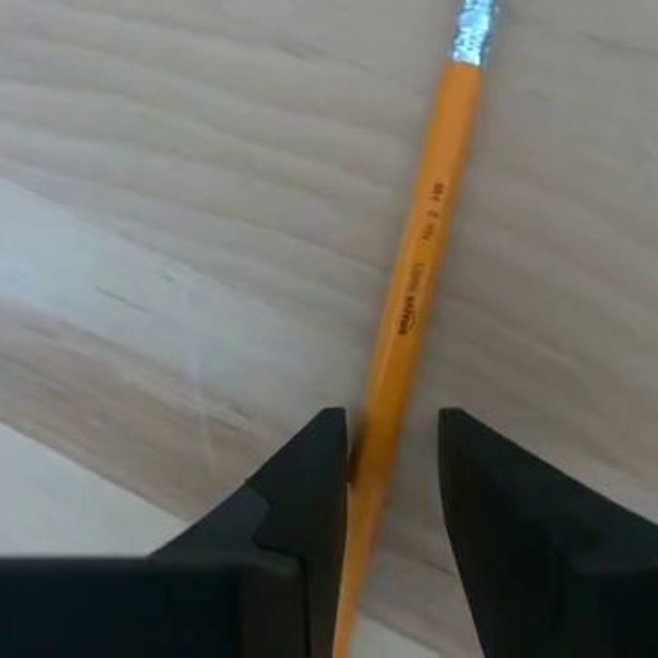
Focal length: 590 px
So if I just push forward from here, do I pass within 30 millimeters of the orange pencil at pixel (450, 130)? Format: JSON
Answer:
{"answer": false}
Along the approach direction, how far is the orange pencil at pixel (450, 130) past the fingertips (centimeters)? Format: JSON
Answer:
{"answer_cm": 0.7}
